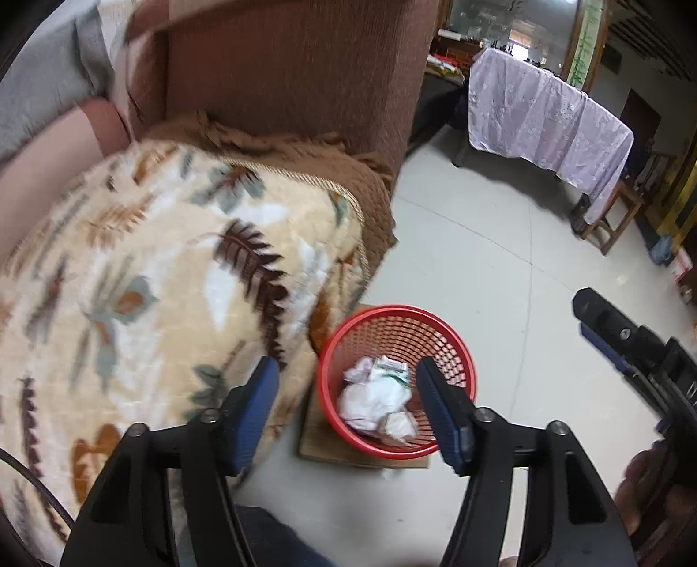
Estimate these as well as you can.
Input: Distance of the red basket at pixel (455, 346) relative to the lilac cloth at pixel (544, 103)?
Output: 1.383m
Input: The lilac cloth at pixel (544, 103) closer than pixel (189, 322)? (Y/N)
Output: N
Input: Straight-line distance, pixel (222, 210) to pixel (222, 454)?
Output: 0.314m
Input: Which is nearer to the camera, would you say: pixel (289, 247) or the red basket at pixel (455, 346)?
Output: pixel (289, 247)
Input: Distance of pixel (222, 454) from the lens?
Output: 0.061m
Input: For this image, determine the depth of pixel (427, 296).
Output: 0.803m
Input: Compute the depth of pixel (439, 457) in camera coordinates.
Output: 0.508m
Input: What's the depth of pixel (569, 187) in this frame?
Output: 1.593m
